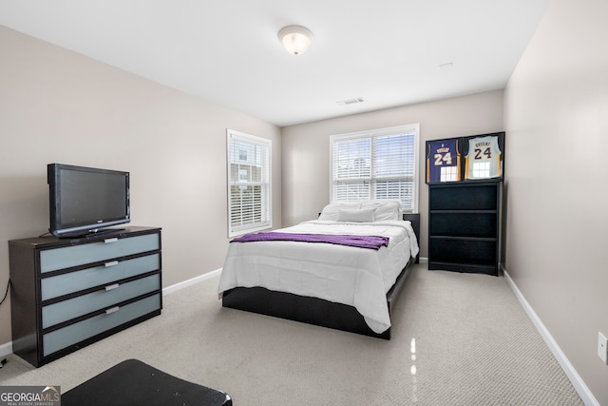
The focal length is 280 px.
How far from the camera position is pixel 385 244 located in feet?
8.09

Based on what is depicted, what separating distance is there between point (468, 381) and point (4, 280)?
3.33 meters

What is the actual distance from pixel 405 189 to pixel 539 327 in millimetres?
2568

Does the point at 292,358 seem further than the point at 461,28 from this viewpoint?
No

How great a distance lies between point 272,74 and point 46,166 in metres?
2.29

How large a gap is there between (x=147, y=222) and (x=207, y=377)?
1976 mm

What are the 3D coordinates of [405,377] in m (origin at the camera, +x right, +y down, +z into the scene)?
(0.62, 1.08, 1.73)

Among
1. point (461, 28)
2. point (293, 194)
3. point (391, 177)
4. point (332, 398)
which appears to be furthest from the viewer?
point (293, 194)

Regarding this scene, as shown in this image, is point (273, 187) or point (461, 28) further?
point (273, 187)

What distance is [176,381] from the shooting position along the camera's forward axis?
1.09 meters

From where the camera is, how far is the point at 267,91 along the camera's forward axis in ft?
12.0

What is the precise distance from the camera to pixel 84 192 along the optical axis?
228 cm

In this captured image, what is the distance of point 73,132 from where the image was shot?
8.30ft

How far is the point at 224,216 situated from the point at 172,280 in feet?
3.80

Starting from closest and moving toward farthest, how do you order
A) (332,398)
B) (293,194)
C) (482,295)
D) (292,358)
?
(332,398), (292,358), (482,295), (293,194)

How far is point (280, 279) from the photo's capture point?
2.53 metres

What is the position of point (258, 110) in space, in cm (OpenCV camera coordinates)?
(-72, -146, 445)

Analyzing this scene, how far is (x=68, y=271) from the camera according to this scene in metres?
2.07

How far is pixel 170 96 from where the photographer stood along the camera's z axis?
341 cm

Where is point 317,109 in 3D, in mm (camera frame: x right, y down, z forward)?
(221, -1492, 4492)

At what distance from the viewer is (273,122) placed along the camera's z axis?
16.9 ft

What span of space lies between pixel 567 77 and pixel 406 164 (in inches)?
106

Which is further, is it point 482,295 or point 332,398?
point 482,295
